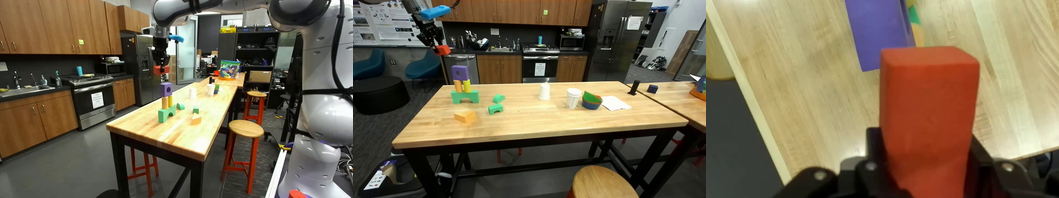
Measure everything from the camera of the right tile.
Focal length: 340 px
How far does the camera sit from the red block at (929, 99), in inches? 5.2 in.
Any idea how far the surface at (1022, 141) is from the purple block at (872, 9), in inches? 12.9 in.
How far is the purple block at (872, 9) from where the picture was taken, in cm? 24.0 cm.
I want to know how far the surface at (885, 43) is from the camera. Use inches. 9.6 in.
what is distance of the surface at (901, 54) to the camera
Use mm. 143 mm.
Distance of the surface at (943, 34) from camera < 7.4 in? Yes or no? No.
